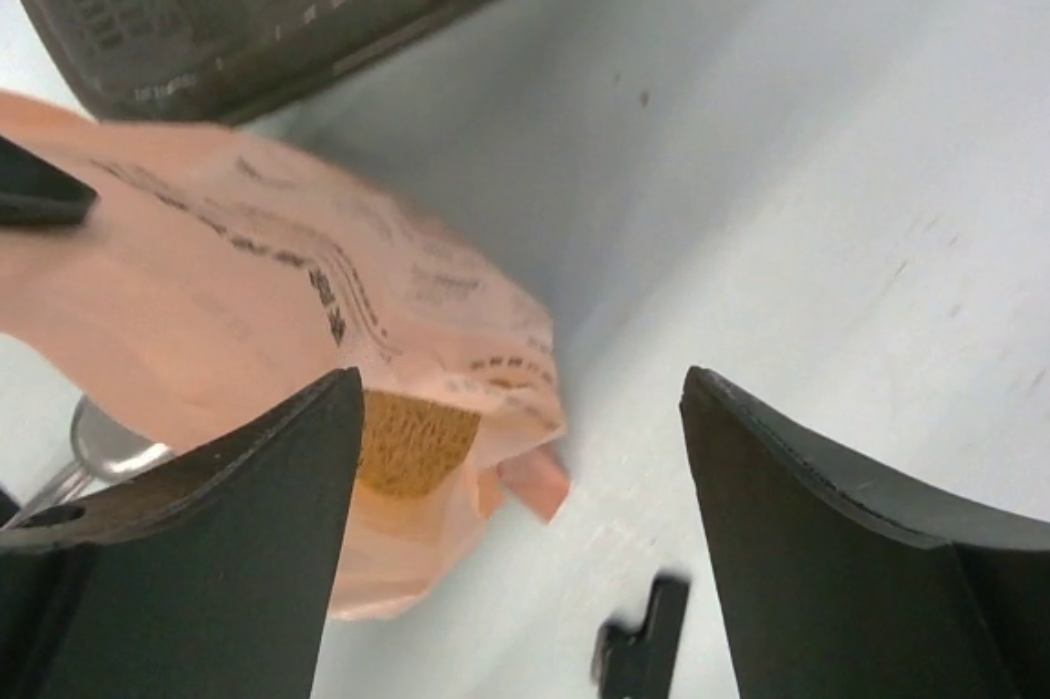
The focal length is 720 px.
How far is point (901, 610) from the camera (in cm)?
6.3
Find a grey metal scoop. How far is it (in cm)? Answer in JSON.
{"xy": [110, 453], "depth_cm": 39.3}
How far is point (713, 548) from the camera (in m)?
0.13
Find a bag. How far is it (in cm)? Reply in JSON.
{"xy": [232, 271], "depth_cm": 20.4}
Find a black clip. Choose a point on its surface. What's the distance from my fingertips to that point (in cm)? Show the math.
Where the fingertips would meet: pixel (520, 382), depth ≈ 14.9 cm
Black clip: pixel (634, 661), depth ≈ 38.9 cm
Ahead = object depth - fingertip depth = 38.9 - 14.9 = 24.0 cm
Right of the fingertips ≈ 6.0 cm
Down from the fingertips ≈ 18.1 cm
Total distance = √(ahead² + right² + down²) = √(24.0² + 6.0² + 18.1²) = 30.7 cm
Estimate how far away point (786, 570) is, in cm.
9.1
